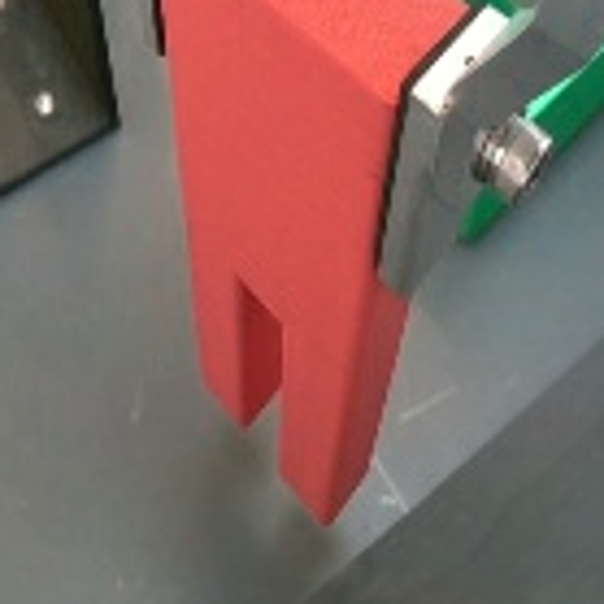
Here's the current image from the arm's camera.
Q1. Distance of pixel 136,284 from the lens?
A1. Around 314 millimetres

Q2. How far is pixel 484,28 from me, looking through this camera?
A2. Around 111 millimetres

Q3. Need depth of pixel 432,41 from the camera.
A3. Around 116 millimetres

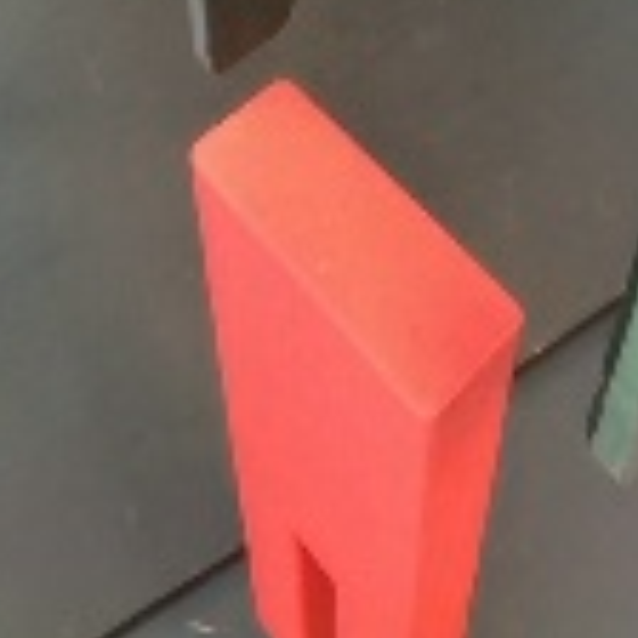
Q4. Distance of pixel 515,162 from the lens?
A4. Around 313 millimetres

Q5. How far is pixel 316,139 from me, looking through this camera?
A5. Around 169 millimetres

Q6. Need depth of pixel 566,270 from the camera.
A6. Around 323 millimetres

